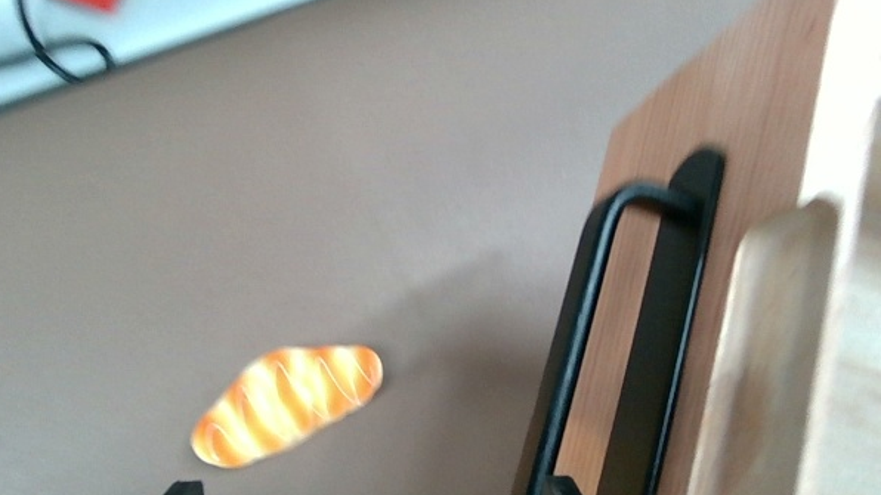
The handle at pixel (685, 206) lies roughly 13.3 cm from the fingertips.
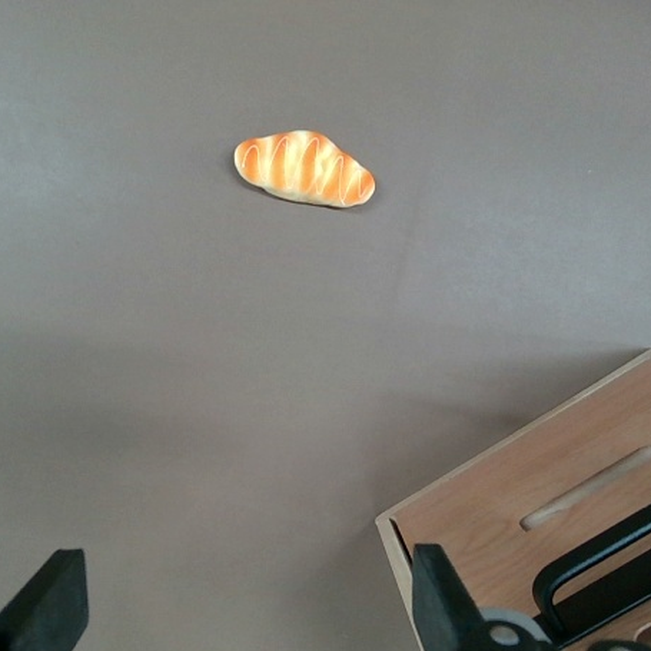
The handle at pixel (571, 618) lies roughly 24.8 cm from the fingertips.
